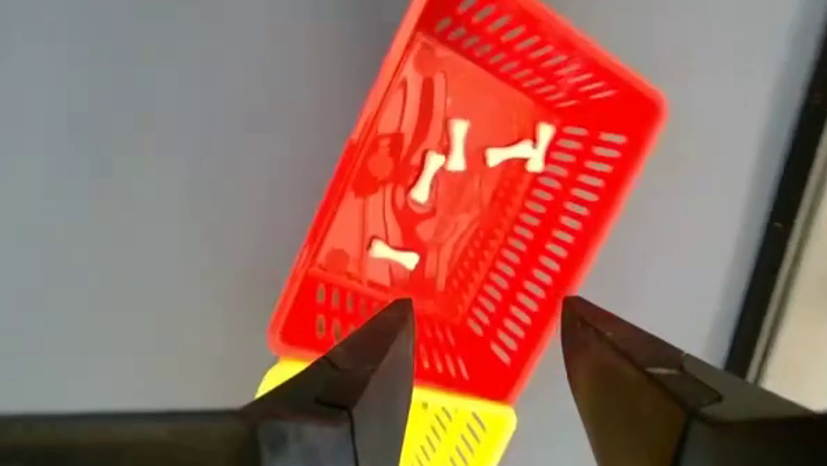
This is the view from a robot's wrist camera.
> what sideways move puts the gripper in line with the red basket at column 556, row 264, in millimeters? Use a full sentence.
For the fingers to line up with the red basket at column 556, row 264, the hand should shift 41 millimeters right.
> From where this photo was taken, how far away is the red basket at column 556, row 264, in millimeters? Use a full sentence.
The distance from the camera to the red basket at column 556, row 264 is 209 millimeters.
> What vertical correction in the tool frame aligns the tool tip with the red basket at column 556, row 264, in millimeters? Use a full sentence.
The TCP, moving up or down in the gripper's own frame to center on the red basket at column 556, row 264, needs to go 24 millimeters down.
